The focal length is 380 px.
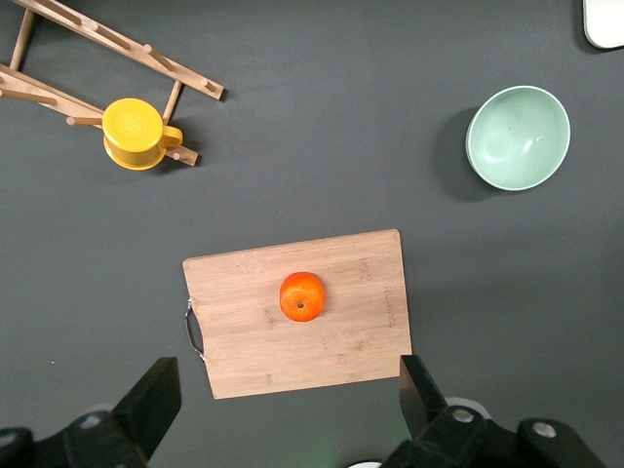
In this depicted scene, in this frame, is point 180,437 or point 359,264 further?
point 180,437

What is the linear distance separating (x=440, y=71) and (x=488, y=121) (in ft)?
0.324

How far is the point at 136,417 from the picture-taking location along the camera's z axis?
0.115m

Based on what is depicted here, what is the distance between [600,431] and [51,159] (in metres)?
0.984

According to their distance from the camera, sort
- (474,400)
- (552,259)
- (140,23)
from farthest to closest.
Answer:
(474,400), (552,259), (140,23)

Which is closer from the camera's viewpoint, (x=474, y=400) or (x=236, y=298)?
(x=236, y=298)

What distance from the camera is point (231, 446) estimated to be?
645 mm

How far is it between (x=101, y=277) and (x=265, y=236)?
267mm

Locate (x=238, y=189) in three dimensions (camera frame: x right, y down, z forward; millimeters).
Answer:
(-114, -72, 563)

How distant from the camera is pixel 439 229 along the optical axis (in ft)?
1.879

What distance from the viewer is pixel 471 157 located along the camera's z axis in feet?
1.663

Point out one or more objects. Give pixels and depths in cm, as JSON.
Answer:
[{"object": "orange", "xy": [302, 297], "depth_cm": 51.8}, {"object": "board", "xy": [292, 357], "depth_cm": 60.1}]

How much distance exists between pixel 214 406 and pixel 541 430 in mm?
626

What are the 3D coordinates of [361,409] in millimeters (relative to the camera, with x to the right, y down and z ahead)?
(78, 288, 631)

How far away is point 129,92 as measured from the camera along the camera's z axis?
21.08 inches

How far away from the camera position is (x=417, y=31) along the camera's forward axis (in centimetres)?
52.1

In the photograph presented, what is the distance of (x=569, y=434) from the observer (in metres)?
0.096

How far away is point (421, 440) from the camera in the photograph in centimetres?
9.0
